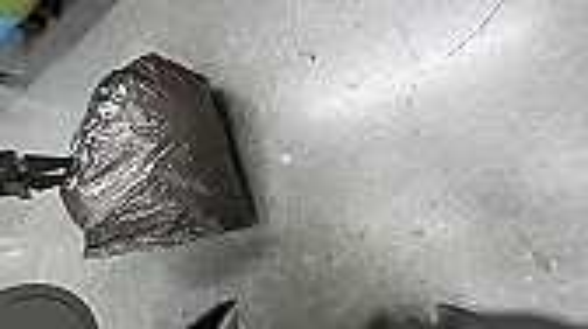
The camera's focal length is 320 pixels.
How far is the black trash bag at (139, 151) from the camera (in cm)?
49.6
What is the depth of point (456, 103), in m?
0.404
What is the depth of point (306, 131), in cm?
52.4
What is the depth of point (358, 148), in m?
0.473
